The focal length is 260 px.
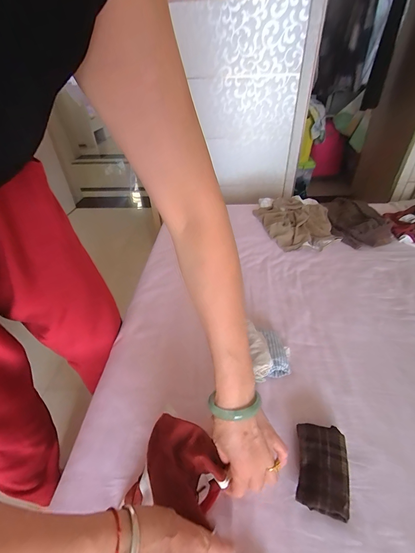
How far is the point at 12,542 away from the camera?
0.182m

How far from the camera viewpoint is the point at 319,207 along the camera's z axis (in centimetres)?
100.4

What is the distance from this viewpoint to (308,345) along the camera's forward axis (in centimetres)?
54.4

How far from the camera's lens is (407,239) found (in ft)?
2.732

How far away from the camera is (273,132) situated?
50.60 inches

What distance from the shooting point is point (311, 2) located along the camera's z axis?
972mm

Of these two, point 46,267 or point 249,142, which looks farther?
point 249,142

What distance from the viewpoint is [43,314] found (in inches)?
19.71

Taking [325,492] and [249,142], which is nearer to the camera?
[325,492]

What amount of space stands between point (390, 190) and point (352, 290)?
3.780ft

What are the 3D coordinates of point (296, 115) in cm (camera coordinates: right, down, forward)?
(41.2, -74.6, 120.5)

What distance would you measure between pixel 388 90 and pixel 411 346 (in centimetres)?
182.9

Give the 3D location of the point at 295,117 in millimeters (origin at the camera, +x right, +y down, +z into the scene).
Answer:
(406, -739, 1208)

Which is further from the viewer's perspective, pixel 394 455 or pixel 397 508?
pixel 394 455

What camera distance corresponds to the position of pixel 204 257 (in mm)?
278

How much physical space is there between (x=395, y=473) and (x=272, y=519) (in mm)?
195

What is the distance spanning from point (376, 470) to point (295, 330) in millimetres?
264

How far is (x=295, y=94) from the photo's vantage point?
1.142 metres

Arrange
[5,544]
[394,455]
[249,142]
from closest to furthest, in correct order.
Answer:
[5,544]
[394,455]
[249,142]

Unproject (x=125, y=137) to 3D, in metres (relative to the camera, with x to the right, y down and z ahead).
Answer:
(-0.067, -0.112, 0.211)

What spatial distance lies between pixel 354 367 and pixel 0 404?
26.68 inches

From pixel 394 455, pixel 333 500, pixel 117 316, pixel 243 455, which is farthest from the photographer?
pixel 117 316
